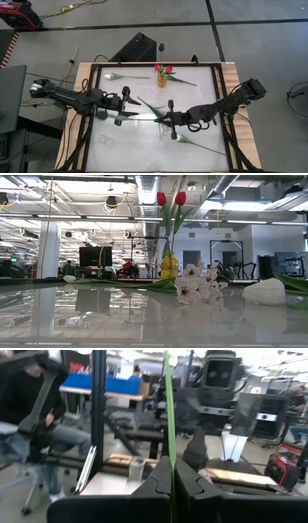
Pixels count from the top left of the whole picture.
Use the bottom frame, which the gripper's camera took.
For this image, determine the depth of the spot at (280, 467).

218.8 cm

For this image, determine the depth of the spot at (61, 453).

64.8 cm

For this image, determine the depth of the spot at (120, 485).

53.5 cm

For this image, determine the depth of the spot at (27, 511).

131.3 cm

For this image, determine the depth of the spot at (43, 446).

59.1 cm

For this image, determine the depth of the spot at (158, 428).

99.3 cm

